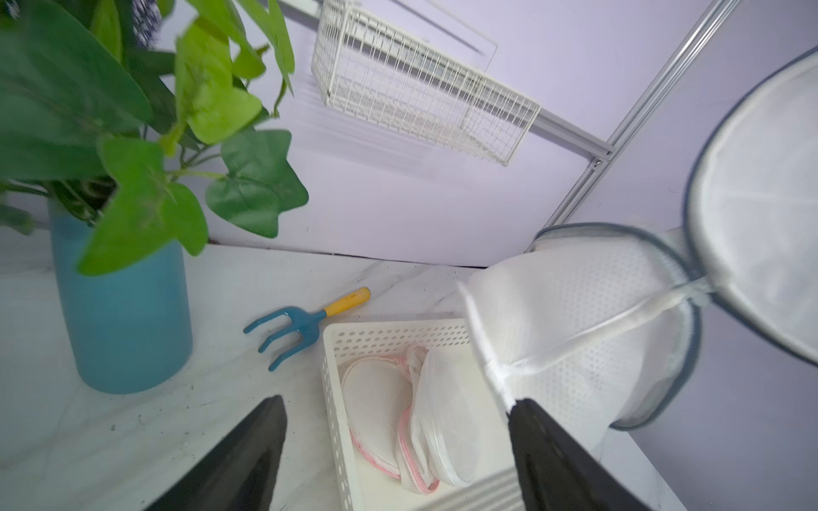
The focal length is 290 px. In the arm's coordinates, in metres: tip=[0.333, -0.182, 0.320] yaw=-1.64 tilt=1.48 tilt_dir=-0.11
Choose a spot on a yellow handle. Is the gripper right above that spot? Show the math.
Yellow handle: pixel (348, 302)
Going straight down, the gripper lands: below the picture
Gap right in the picture ≈ 0.007 m
Gap up in the picture ≈ 0.329 m
Picture right, in the arm's axes = (cos(yaw), sin(yaw)) = (cos(-1.64), sin(-1.64)) = (-0.069, -0.998)
Picture up, in the arm's axes = (-sin(yaw), cos(yaw)) = (0.998, -0.069)
Move = gap right · picture right + gap up · picture up = 0.007 · (-0.069, -0.998) + 0.329 · (0.998, -0.069) = (0.328, -0.030) m
Target = tip + move = (0.333, -0.182) + (0.328, -0.030) = (0.661, -0.212) m
Distance to move = √(0.328² + (-0.030)²) = 0.329 m
Lined up (within 0.02 m)? 0.329 ≥ 0.02, so no
